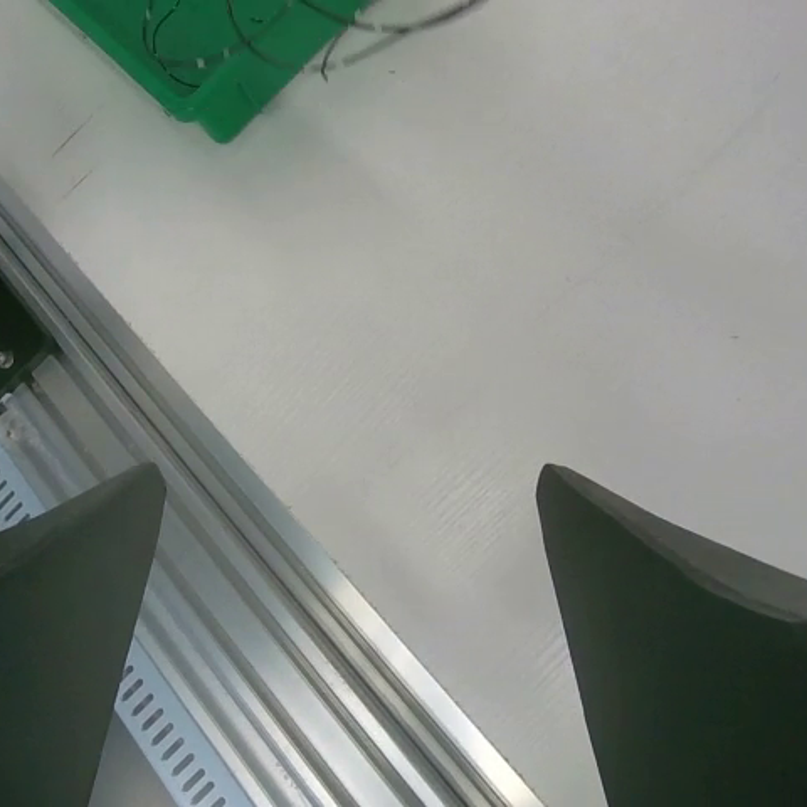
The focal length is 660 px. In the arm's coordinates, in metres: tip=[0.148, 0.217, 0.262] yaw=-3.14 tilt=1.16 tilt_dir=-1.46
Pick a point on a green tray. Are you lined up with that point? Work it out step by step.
Green tray: pixel (222, 93)
Going straight down, the gripper lands at: (450, 550)
Gap right in the picture ≈ -0.134 m
Gap up in the picture ≈ 0.298 m
Picture right, in the arm's axes = (cos(yaw), sin(yaw)) = (cos(-3.14), sin(-3.14)) = (-1.000, -0.002)
Picture up, in the arm's axes = (-sin(yaw), cos(yaw)) = (0.002, -1.000)
Move = gap right * picture right + gap up * picture up = -0.134 * (-1.000, -0.002) + 0.298 * (0.002, -1.000) = (0.135, -0.298) m
Target = tip + move = (0.148, 0.217) + (0.135, -0.298) = (0.283, -0.081) m
Distance to move = sqrt(0.135^2 + (-0.298)^2) = 0.327 m
Lined up (within 0.02 m)? 0.327 >= 0.02, so no
